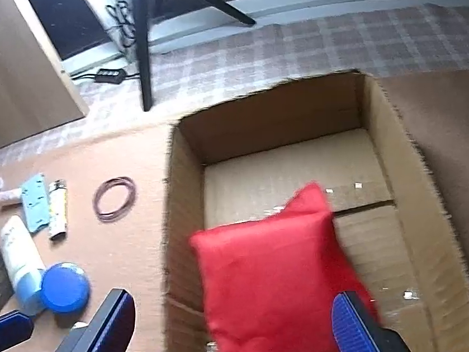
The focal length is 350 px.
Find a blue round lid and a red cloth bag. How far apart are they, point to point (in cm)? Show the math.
Blue round lid: at (64, 285), depth ≈ 28.9 cm
Red cloth bag: at (275, 275), depth ≈ 20.0 cm
Difference in the image plane ≈ 18.5 cm
Depth difference = 28.9 − 20.0 = 8.9 cm
Straight-line distance = √(difference in the image plane² + depth difference²) = √(18.5² + 8.9²) = 20.5 cm
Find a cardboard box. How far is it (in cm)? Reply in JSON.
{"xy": [241, 156], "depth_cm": 31.2}
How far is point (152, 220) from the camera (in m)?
0.317
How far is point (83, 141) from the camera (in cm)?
41.7
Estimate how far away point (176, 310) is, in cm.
20.7
